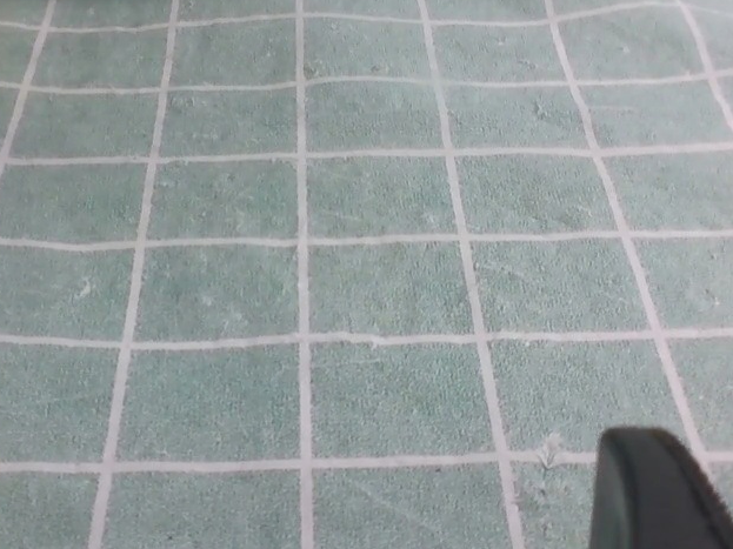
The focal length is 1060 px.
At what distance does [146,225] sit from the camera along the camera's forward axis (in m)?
0.33

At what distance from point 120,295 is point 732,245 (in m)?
0.19

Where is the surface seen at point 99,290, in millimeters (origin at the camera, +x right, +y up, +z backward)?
(-79, -5, -311)

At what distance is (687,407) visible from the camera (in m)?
0.29

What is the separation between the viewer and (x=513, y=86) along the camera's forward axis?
0.39 m

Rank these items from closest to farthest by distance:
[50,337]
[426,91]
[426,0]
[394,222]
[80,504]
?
[80,504]
[50,337]
[394,222]
[426,91]
[426,0]

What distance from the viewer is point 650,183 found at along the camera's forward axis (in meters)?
0.35

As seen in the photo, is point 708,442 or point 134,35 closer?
point 708,442

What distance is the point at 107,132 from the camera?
0.37 m

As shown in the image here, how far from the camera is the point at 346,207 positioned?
0.34 meters

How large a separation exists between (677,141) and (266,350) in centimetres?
16.7

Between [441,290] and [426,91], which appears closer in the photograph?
[441,290]

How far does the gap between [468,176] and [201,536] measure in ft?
0.51

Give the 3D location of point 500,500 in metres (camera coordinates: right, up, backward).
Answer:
(0.033, -0.055, -0.264)

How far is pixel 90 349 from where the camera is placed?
295mm

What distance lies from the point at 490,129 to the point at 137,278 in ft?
0.44

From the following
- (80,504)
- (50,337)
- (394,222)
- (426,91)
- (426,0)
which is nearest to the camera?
(80,504)

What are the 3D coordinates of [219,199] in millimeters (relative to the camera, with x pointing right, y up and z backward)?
(-48, 24, -343)

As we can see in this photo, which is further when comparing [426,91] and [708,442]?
[426,91]

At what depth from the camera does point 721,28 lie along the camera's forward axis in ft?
1.39

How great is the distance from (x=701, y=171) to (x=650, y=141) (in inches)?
0.81

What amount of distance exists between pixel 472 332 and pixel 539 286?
0.03m

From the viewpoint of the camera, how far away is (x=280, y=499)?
0.26 metres
